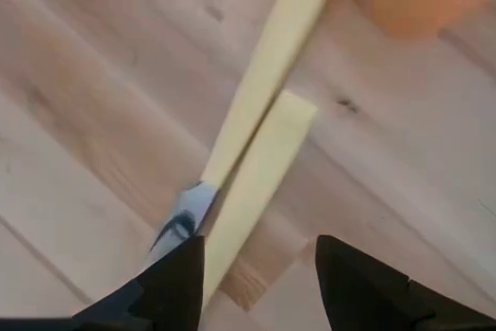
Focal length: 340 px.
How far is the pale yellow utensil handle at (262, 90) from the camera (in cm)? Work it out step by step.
Physical span ≈ 1.6 cm
Edge pixels: (242, 80), (274, 96)
Span in pixels = √((274 - 242)² + (96 - 80)²) = 36 px
Distance from the camera = focal length · physical span / span in pixels = 340 · 1.6 / 36 = 15.1 cm
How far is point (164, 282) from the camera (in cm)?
7.3
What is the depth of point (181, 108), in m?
0.155
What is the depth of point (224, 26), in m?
0.155
